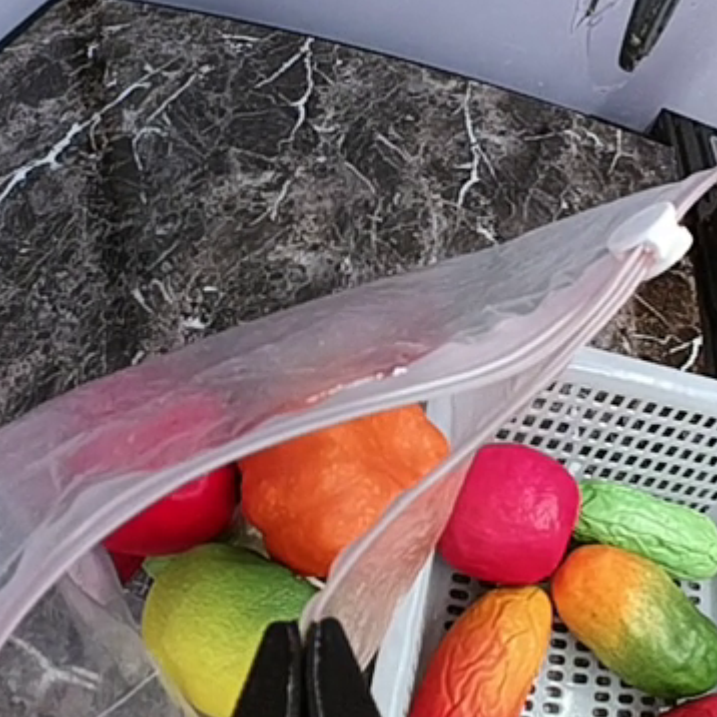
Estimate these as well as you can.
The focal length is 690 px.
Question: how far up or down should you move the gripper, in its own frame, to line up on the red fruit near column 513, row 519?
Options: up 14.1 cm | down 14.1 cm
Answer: down 14.1 cm

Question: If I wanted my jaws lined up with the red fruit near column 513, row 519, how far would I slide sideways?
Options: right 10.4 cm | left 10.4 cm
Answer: right 10.4 cm

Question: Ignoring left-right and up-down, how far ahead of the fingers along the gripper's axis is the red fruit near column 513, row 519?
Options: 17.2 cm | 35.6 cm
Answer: 17.2 cm

